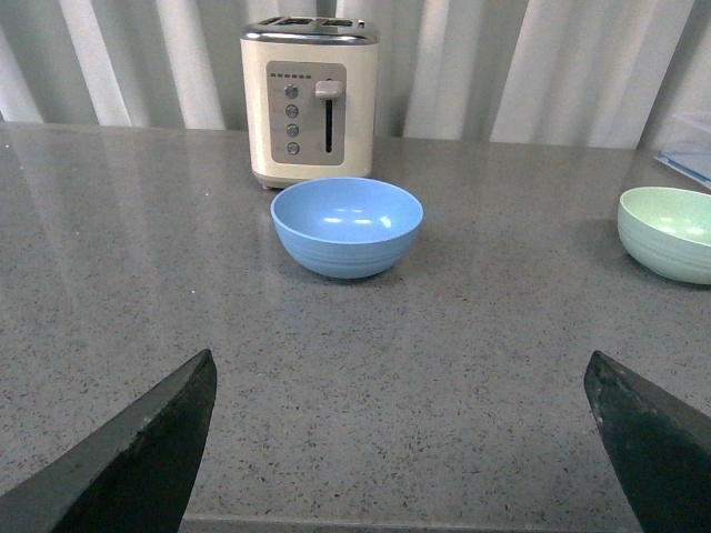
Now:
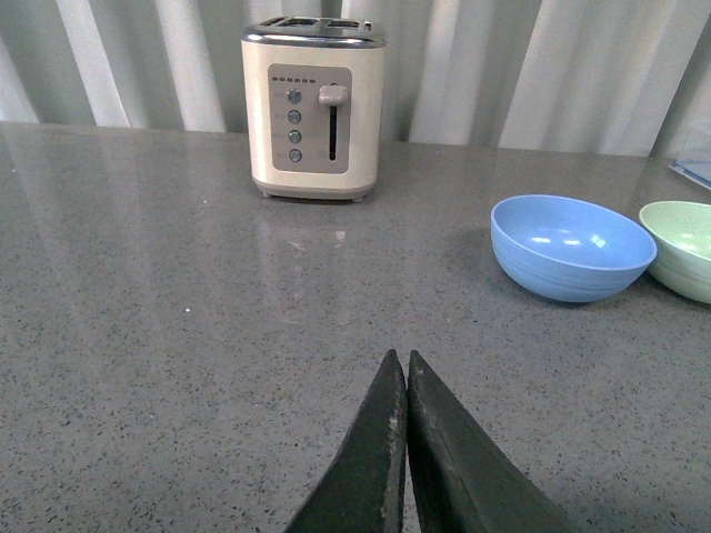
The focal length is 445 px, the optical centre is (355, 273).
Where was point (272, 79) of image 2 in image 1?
[270, 75]
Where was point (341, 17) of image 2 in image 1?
[336, 16]
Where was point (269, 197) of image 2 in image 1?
[268, 189]
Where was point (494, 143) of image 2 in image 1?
[486, 137]
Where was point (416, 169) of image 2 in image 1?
[410, 163]
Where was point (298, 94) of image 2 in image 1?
[295, 90]
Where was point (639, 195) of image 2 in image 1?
[625, 185]
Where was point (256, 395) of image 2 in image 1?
[259, 366]
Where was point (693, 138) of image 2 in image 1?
[678, 130]
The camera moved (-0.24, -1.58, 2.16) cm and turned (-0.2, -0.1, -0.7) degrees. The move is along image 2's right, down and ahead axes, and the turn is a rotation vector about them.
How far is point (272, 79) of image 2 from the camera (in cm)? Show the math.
Same point in image 1: (270, 75)
Lens distortion: small
Corrected for the turn = (270, 75) rotated by (0.2, 0.1, 0.7) degrees = (273, 72)
Shift in y = 72 − 79 = -7 px, too small to triangulate
Estimated depth ≈ 44.2 cm
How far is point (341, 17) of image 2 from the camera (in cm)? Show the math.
Same point in image 1: (336, 16)
Lens distortion: small
Corrected for the turn = (336, 16) rotated by (0.2, 0.1, 0.7) degrees = (340, 14)
Shift in y = 14 − 17 = -3 px, too small to triangulate
Estimated depth ≈ 65.9 cm
